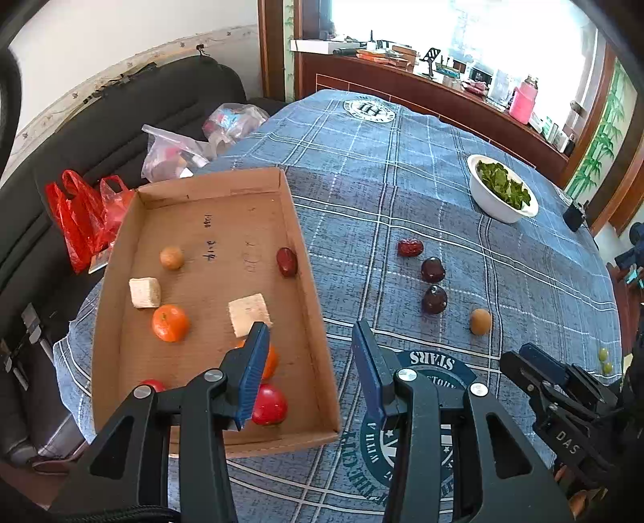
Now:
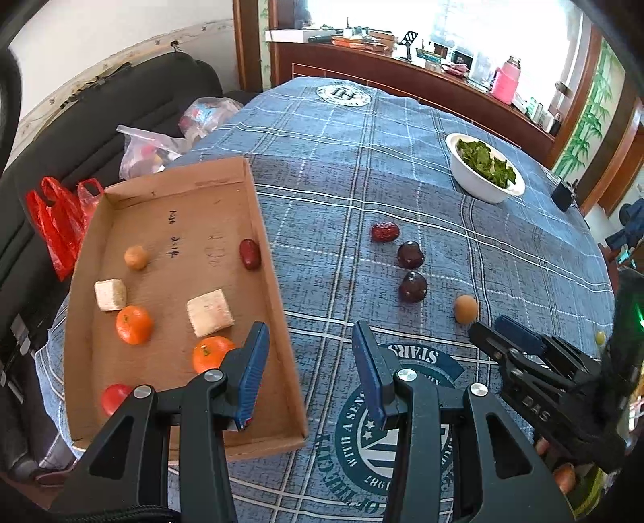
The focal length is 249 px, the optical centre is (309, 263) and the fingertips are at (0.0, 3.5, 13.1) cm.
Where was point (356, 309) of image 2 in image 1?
[383, 317]
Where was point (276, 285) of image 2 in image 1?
[314, 294]
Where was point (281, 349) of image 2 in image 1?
[316, 352]
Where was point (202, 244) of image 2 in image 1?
[238, 249]
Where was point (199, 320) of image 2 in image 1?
[239, 321]
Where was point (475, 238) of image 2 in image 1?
[491, 256]
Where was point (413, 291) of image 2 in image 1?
[434, 303]
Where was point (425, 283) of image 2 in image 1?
[445, 296]
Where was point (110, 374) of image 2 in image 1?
[143, 371]
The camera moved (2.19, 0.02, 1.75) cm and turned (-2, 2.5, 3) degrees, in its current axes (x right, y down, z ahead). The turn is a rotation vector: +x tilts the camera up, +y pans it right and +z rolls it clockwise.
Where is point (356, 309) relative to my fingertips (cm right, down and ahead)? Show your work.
Same point in image 1: (383, 317)
Lens distortion: too large to triangulate
Depth by eye ≈ 21.7 cm
Right of the camera = (x - centre x) * depth / focal length = (356 - 309) * 21.7 / 249 = 4.1 cm
Down from the camera = (y - centre y) * depth / focal length = (309 - 263) * 21.7 / 249 = 4.0 cm
From the fingertips = (right, down, depth) - fingertips = (4.1, 4.0, 21.7) - (0.0, 3.5, 13.1) = (4.1, 0.5, 8.6) cm
Between the fingers? no
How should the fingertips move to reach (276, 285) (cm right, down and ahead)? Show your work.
Same point in image 1: (314, 294)
Lens distortion: small
Corrected for the turn = (314, 294) rotated by (2, -2.5, -3) degrees = (305, 285)
Parallax in x = 305 - 276 = 29 px
Pixels from centre = 305 - 309 = -4 px
Depth = (focal length * move right - pixels from centre * move ahead) / parallax = (249 * 2.19 - (-4) * 1.75) / 29 = (545.31 - (-7)) / 29 = 552.31 / 29 = 19.0 cm
Right of the camera = (x - centre x) * depth / focal length = (276 - 309) * 19.0 / 249 = -2.5 cm
Down from the camera = (y - centre y) * depth / focal length = (285 - 263) * 19.0 / 249 = 1.7 cm
From the fingertips = (right, down, depth) - fingertips = (-2.5, 1.7, 19.0) - (0.0, 3.5, 13.1) = (-2.5, -1.8, 5.9) cm
Between the fingers? no
